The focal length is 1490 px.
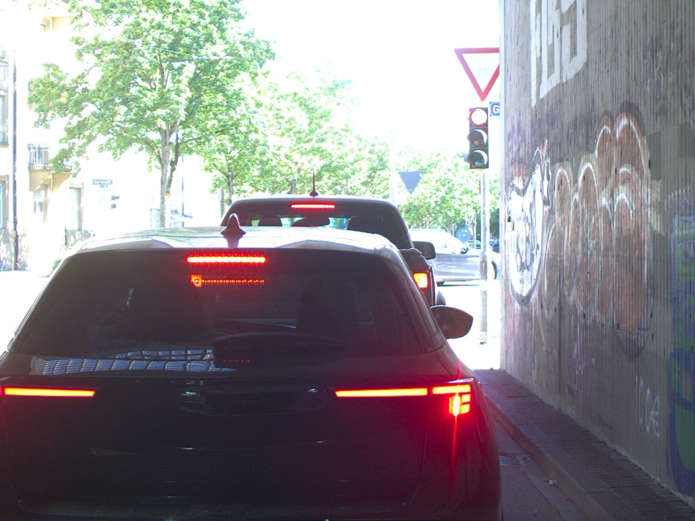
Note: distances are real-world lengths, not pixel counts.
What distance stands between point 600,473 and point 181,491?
523cm

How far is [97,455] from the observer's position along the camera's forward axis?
4.32 meters

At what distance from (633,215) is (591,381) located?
1959mm

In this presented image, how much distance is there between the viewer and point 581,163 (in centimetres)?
1133

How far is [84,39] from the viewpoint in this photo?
2256 inches

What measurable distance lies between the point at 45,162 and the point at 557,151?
5144 cm

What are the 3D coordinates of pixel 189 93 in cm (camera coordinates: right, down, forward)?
(-578, -604, 5433)

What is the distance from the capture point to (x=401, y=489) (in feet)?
14.5

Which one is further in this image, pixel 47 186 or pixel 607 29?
pixel 47 186

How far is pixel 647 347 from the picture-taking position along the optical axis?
902 centimetres

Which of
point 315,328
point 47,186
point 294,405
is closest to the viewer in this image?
point 294,405

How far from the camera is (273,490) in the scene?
14.2ft

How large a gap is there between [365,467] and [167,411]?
0.59 m

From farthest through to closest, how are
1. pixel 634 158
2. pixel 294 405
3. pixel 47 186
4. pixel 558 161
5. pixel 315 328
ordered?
1. pixel 47 186
2. pixel 558 161
3. pixel 634 158
4. pixel 315 328
5. pixel 294 405

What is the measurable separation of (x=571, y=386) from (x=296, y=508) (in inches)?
311

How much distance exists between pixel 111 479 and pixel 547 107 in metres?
9.37

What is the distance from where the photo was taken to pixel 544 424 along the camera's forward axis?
11.3 m

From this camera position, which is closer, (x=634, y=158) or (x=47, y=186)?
(x=634, y=158)

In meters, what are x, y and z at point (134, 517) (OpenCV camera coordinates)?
(-0.62, 0.74, 4.32)

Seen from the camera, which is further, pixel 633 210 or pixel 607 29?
pixel 607 29

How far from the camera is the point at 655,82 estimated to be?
28.8 ft

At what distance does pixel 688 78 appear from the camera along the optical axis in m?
7.87

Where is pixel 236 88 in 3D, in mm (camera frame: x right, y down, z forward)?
(-4203, -6496, 56553)
